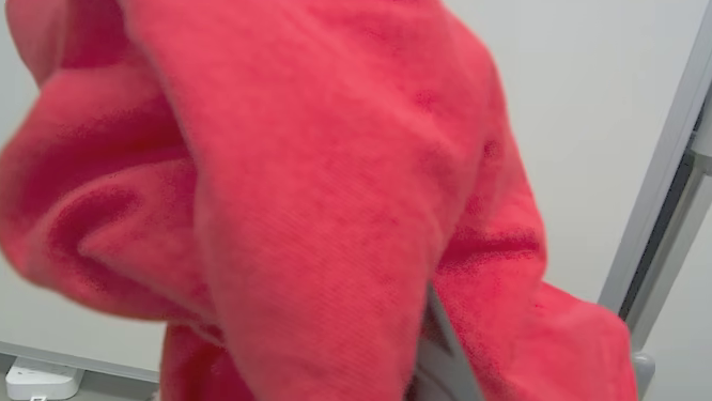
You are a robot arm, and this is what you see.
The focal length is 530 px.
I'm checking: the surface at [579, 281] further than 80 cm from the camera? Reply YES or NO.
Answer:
NO
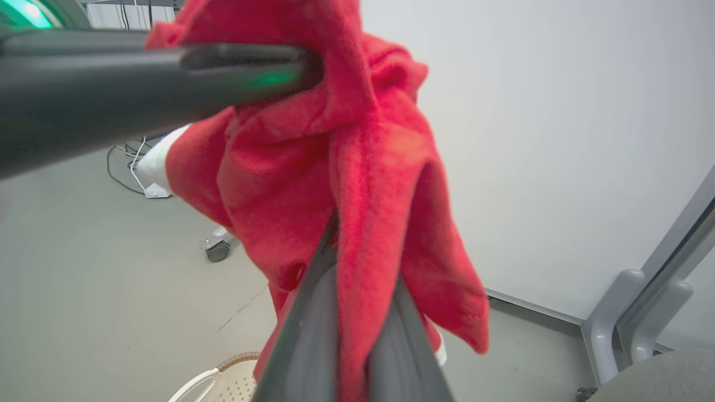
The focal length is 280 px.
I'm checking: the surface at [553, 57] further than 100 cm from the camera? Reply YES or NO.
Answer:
NO
